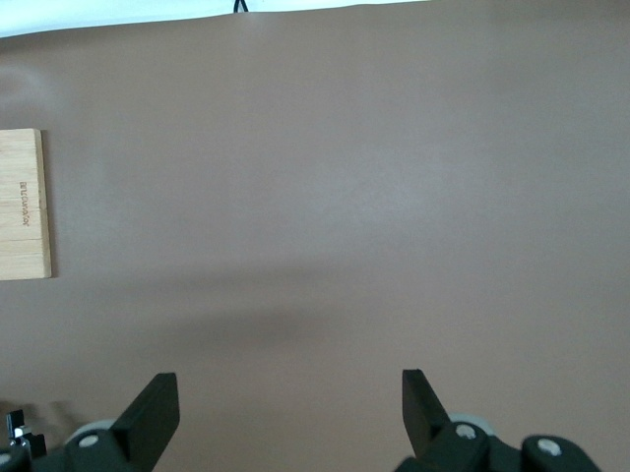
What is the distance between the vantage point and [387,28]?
1.962 ft

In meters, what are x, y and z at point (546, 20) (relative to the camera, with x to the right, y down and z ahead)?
(0.359, -0.340, 0.590)

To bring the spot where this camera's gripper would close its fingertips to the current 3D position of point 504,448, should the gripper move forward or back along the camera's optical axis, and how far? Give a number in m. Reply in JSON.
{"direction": "back", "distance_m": 0.058}

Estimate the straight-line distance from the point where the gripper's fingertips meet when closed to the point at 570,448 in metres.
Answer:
0.102

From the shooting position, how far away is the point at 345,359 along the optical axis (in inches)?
23.95

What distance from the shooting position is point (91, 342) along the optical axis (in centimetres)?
62.0

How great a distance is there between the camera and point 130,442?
0.112 m

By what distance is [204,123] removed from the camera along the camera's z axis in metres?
0.610

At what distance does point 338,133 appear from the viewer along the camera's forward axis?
1.980 feet

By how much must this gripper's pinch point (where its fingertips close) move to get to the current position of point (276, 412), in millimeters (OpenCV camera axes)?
(-56, 223, 449)

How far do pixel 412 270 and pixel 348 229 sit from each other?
0.396 feet

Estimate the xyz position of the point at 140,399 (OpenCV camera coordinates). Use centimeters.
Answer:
(-5.9, 5.4, 12.5)

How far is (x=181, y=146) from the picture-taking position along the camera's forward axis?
61.1 centimetres

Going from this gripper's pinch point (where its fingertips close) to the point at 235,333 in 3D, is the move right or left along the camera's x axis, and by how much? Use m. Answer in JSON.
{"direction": "left", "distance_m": 0.121}

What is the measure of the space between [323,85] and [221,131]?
0.582ft

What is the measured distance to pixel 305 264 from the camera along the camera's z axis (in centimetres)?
60.8

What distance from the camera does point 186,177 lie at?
61.2 cm

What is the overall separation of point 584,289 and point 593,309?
0.034 metres

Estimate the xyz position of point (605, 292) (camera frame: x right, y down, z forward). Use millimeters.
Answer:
(455, 87, 595)

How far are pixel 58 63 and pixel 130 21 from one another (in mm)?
137

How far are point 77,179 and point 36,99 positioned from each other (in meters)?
0.146

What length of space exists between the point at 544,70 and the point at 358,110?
298 mm
